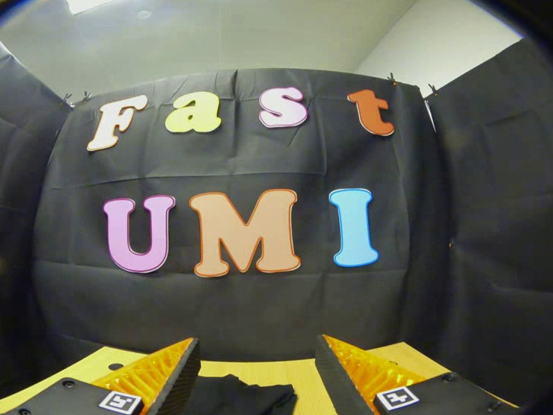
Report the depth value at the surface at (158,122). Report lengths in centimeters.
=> 89.5
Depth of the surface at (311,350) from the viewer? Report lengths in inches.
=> 27.0
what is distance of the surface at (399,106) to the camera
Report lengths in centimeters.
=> 97.0
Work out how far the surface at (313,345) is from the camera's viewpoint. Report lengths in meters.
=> 0.690
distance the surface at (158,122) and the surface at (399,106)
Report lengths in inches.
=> 41.2
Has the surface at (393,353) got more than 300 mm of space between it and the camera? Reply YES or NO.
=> YES
